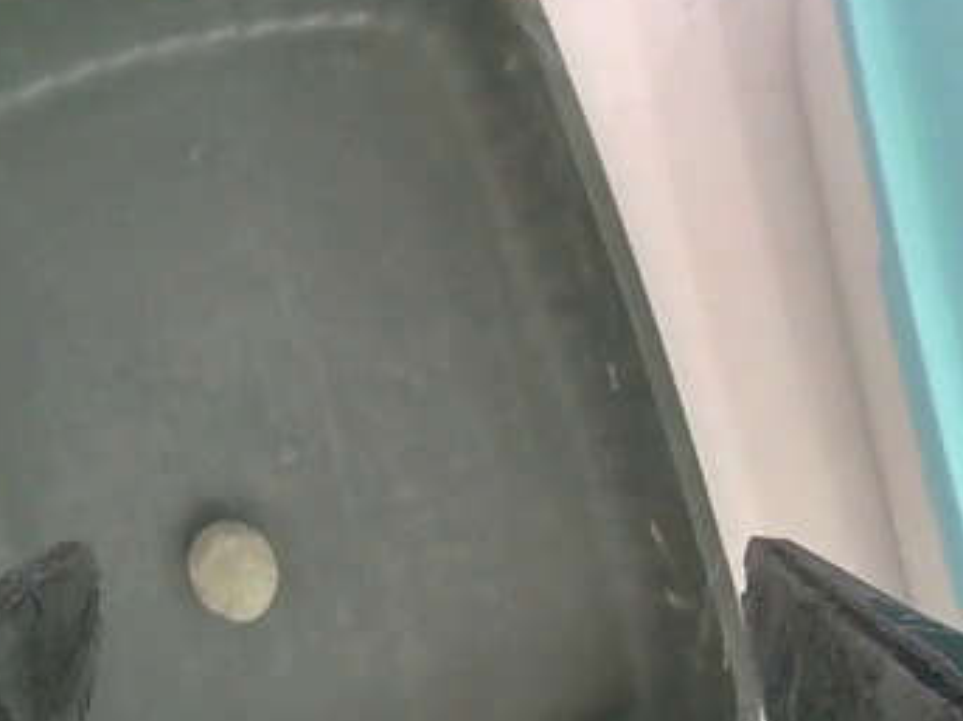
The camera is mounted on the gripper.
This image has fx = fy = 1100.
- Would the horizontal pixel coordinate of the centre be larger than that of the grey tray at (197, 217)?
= yes
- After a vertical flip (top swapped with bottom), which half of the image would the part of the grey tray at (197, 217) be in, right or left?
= left
